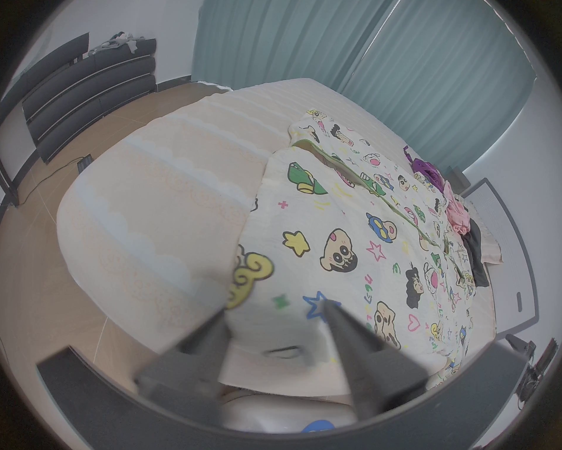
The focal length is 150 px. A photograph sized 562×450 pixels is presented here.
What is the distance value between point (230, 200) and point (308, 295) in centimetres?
9.4

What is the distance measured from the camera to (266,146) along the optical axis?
184 millimetres

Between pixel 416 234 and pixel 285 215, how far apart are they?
24.2 cm

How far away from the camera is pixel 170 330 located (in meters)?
0.067

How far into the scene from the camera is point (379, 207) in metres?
0.198

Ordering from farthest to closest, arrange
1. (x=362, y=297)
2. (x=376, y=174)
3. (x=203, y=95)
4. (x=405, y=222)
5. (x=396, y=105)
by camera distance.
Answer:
(x=203, y=95) → (x=396, y=105) → (x=376, y=174) → (x=405, y=222) → (x=362, y=297)

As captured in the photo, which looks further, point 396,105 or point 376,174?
point 396,105

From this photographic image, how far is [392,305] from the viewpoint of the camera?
0.386ft

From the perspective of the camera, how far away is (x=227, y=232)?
10.7 cm

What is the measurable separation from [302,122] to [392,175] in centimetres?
23.9

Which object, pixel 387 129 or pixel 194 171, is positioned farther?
pixel 387 129

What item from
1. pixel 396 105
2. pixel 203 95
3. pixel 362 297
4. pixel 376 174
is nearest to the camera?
pixel 362 297

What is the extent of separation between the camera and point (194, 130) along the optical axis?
0.508 feet

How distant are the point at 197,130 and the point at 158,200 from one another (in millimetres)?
114

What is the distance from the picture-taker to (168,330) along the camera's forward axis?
6.7 centimetres

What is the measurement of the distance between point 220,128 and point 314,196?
0.496ft

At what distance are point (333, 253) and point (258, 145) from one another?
15.4cm

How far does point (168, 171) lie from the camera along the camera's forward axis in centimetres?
11.5

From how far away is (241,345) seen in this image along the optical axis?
76mm

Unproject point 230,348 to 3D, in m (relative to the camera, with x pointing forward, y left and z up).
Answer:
(0.074, 0.030, -0.075)

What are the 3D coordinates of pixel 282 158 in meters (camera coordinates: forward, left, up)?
(0.155, -0.002, 0.071)

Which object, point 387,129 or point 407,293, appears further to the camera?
point 387,129

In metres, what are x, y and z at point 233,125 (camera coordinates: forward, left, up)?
(0.187, 0.067, 0.140)
